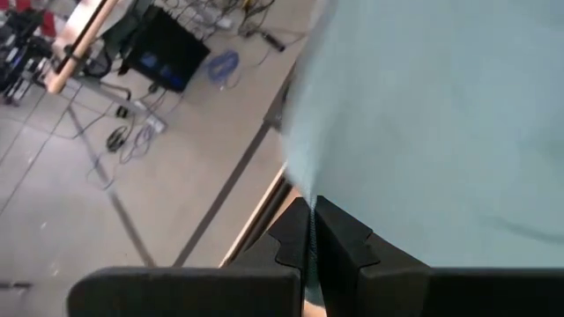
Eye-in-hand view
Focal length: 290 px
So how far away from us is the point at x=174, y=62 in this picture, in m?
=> 2.24 m
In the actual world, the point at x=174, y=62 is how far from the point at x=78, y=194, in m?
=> 1.63 m
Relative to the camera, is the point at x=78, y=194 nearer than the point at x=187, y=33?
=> no
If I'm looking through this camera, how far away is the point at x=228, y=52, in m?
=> 2.18 m
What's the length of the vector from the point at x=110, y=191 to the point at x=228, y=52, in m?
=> 1.54 m
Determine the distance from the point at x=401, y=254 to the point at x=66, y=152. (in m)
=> 4.07 m
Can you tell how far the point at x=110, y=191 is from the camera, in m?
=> 2.42 m
